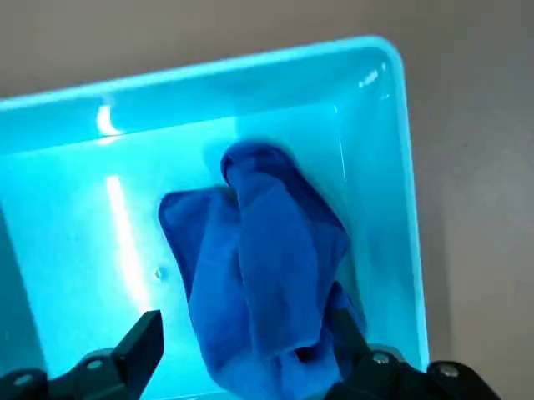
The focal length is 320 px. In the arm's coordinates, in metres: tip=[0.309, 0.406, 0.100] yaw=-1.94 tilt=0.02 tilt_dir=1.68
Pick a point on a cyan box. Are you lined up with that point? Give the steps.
Cyan box: at (392, 167)
Going straight down, the gripper lands at: (253, 293)
Gap right in the image ≈ 0.069 m
Gap up in the image ≈ 0.071 m
Image right, in the arm's axes = (cos(yaw), sin(yaw)) = (cos(-1.94), sin(-1.94)) = (-0.361, -0.933)
Image up, in the arm's axes = (-sin(yaw), cos(yaw)) = (0.933, -0.361)
Move = gap right × image right + gap up × image up = 0.069 × (-0.361, -0.933) + 0.071 × (0.933, -0.361) = (0.041, -0.090) m
New position = tip + move = (0.309, 0.406) + (0.041, -0.090) = (0.350, 0.316) m
Distance to move = √(0.041² + (-0.090)²) = 0.099 m
Lined up (within 0.02 m)? 0.099 ≥ 0.02, so no
